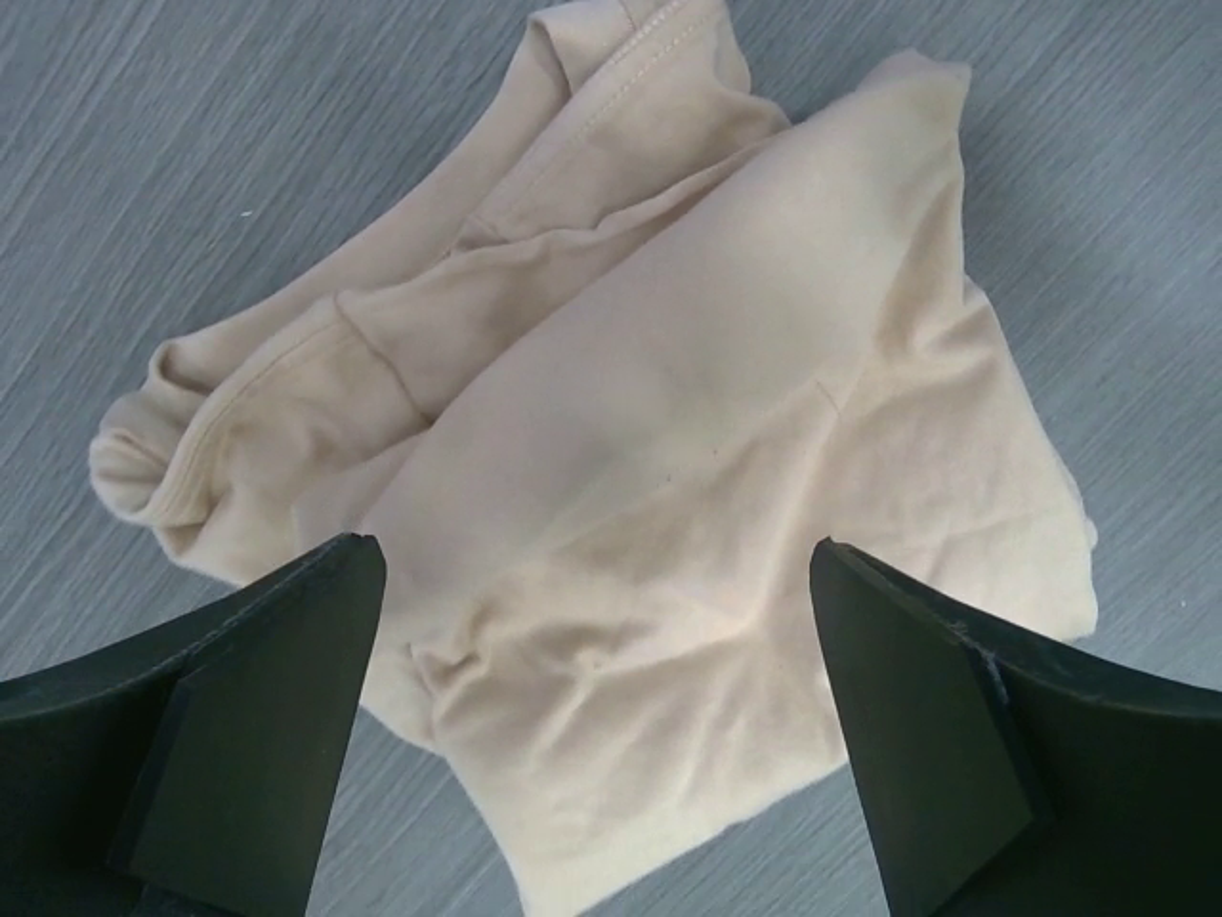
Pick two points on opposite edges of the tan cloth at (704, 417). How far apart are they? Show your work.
True size ≈ 22.8 cm
Endpoints: (374, 711), (961, 190)
Size in pixels = √((961 - 374)² + (711 - 190)²) = 785 px
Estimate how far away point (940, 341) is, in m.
0.205
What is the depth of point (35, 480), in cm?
25.4
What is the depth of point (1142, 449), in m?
0.254
